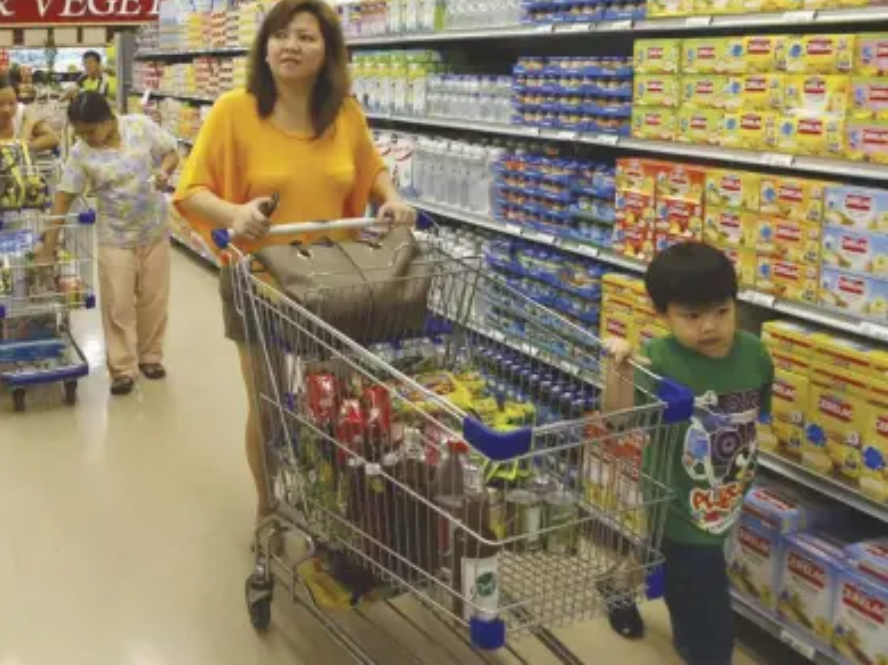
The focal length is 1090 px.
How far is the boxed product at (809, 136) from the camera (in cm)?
297.3
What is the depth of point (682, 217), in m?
3.50
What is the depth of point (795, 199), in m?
3.05
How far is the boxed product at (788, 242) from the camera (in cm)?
307.4
